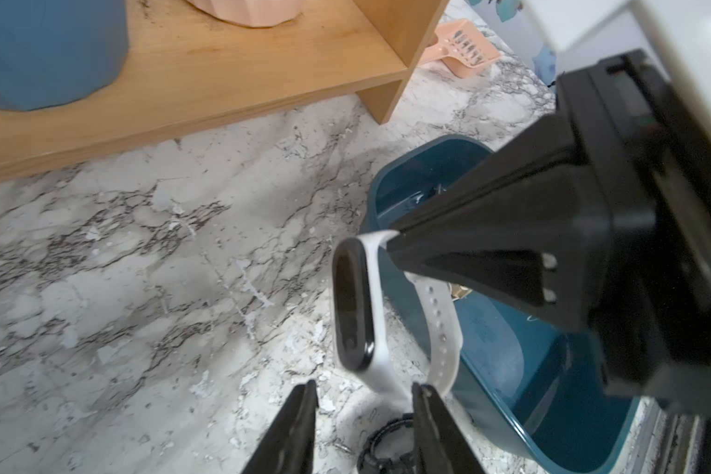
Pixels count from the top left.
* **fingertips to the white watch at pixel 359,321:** 2.2 cm
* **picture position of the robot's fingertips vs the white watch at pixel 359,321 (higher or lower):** lower
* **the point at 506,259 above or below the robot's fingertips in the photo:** above
